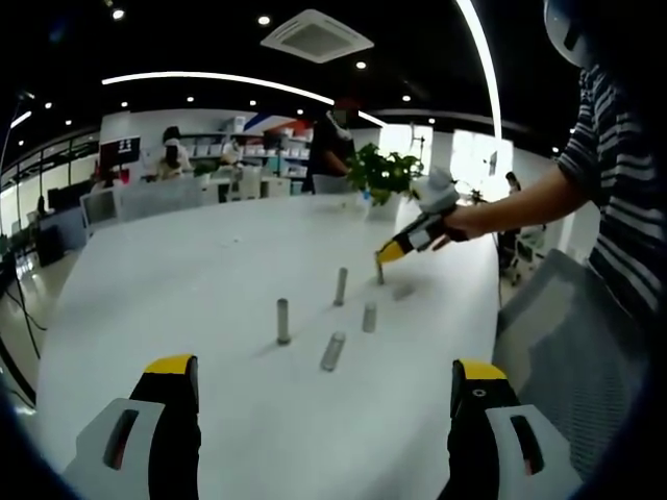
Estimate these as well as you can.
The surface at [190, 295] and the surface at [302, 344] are 201 mm apart.
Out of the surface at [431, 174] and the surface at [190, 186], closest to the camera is the surface at [431, 174].
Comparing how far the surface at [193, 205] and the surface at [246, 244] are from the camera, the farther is the surface at [193, 205].
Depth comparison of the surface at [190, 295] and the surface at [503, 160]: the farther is the surface at [503, 160].
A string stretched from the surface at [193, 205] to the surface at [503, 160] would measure 5173 mm.
